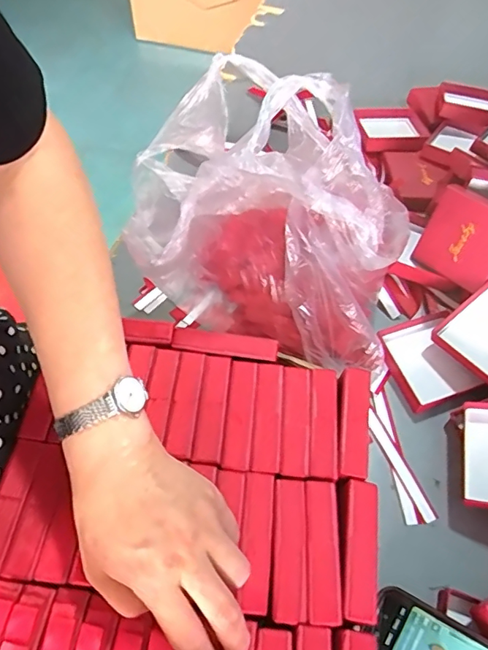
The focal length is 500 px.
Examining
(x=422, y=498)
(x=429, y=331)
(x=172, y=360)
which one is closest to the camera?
(x=172, y=360)

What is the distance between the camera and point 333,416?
39.3 cm

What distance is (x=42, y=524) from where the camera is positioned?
342 mm

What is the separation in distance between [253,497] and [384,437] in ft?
0.609

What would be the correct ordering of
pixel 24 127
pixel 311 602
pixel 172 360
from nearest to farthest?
pixel 24 127
pixel 311 602
pixel 172 360

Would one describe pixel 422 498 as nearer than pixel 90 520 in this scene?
No

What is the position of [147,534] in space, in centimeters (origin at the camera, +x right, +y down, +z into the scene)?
(-5.4, 11.8, 27.9)

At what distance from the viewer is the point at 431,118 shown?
0.755 meters

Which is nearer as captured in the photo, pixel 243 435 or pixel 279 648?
pixel 279 648

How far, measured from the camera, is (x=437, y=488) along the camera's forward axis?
46.8 centimetres

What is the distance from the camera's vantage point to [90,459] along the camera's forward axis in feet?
0.975

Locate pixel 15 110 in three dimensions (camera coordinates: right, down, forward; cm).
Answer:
(-12.6, -11.9, 27.5)

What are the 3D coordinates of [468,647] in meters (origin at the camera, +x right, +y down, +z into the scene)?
(0.163, 0.234, 0.361)

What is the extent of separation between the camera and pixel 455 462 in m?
0.478

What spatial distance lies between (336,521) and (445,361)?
0.835 ft

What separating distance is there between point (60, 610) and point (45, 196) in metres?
0.258

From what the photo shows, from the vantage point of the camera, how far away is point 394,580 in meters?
0.420

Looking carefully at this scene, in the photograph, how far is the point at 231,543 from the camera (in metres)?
0.299

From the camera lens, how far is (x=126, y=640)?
0.305m

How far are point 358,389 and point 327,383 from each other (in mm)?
25

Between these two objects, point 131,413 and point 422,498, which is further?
point 422,498

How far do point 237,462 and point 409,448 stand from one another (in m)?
0.205

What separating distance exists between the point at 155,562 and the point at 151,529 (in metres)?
0.017
